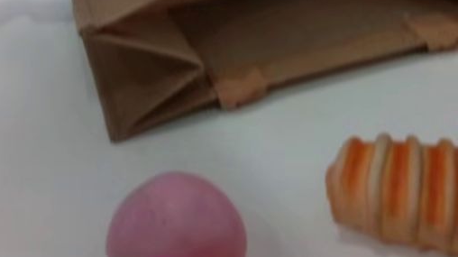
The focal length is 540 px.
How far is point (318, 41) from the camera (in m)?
0.476
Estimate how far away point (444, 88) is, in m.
0.415
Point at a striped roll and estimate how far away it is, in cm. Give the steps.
Pixel: (397, 191)
Endpoints: (389, 243), (399, 140)
Span in the image = √((399 − 389)² + (243 − 140)²) = 103 px
Real span ≈ 5.5 cm
Depth = focal length × real span / span in the image = 540 × 5.5 / 103 = 28.8 cm
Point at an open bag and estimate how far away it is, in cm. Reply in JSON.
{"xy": [260, 36], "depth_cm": 49.7}
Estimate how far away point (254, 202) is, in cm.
34.0
